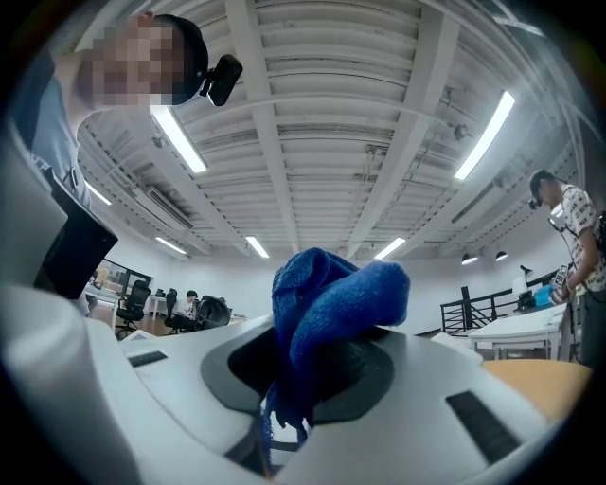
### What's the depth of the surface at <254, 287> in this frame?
About 382.9 centimeters from the camera.

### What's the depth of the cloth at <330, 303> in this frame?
About 7.0 centimeters from the camera.

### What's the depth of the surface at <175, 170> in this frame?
About 172.7 centimeters from the camera.

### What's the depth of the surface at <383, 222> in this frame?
About 299.9 centimeters from the camera.

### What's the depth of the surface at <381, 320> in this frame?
About 6.8 centimeters from the camera.

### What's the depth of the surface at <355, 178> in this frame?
About 203.0 centimeters from the camera.

